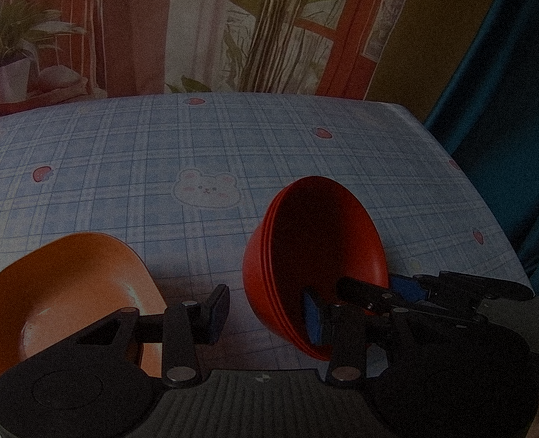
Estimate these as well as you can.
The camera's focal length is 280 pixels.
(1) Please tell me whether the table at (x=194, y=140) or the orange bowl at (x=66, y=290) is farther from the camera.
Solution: The table.
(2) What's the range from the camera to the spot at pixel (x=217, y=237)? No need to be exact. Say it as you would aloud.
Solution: Twenty-four centimetres.
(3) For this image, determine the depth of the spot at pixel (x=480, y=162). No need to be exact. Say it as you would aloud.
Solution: Forty-one centimetres.
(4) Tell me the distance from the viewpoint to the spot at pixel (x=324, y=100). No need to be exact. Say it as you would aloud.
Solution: Forty-five centimetres.
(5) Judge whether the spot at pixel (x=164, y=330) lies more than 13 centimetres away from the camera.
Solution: Nope.
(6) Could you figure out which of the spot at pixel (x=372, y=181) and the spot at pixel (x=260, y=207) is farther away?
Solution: The spot at pixel (x=372, y=181).
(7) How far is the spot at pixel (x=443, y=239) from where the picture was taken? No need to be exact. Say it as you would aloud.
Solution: Thirty-one centimetres.
